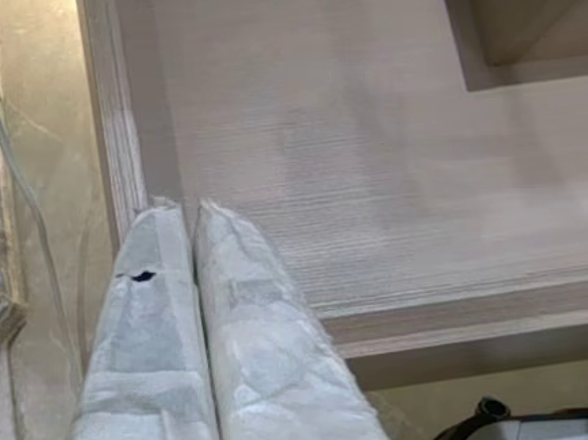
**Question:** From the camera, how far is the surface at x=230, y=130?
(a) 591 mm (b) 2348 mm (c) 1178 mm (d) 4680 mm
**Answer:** a

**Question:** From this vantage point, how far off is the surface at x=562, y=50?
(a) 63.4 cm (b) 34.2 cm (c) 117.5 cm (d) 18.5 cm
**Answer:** a

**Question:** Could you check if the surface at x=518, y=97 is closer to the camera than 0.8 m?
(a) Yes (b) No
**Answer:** a

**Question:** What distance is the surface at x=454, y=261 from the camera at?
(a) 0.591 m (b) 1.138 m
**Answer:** a

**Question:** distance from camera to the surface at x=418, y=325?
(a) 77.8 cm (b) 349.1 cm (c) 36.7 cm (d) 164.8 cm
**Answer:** c

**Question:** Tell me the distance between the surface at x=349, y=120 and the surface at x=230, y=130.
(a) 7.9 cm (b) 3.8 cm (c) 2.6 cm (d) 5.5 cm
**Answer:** a

